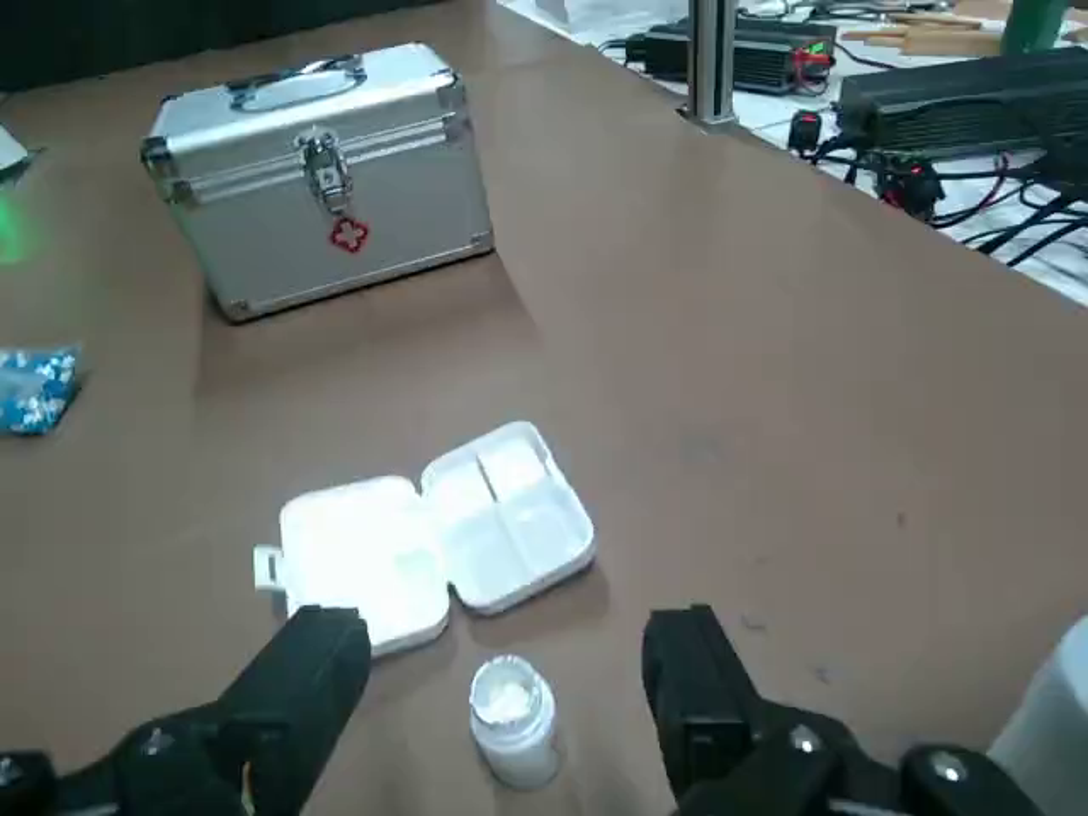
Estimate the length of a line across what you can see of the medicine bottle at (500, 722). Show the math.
Real size ≈ 3.3 cm
Endpoints: (469, 725), (556, 719)
Size in the image = √((556 − 469)² + (725 − 719)²) = 87 px
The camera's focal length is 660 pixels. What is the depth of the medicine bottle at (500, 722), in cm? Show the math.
Depth = focal length × real size ÷ size in the image = 660 × 3.3 ÷ 87 = 25.0 cm
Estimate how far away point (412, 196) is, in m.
0.554
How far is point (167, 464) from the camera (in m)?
0.450
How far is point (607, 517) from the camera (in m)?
0.368
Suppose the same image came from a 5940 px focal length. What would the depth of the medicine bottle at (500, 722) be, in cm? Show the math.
Depth = focal length × real size ÷ size in the image = 5940 × 3.3 ÷ 87 = 225.3 cm
